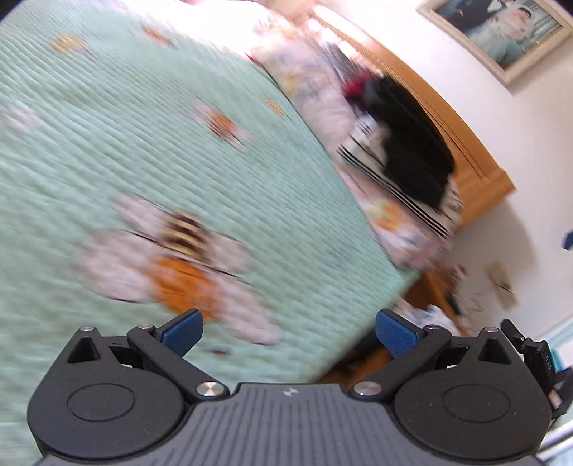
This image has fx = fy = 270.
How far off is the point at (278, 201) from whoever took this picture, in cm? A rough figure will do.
38 centimeters.
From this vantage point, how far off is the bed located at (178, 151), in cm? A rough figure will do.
About 29 centimeters.
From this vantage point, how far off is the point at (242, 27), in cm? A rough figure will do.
It's about 95 centimeters away.
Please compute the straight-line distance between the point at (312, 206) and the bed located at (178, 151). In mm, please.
approx 241 millimeters
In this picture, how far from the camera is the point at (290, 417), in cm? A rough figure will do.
Somewhere near 5 centimeters.
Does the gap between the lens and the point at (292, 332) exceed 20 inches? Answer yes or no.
no
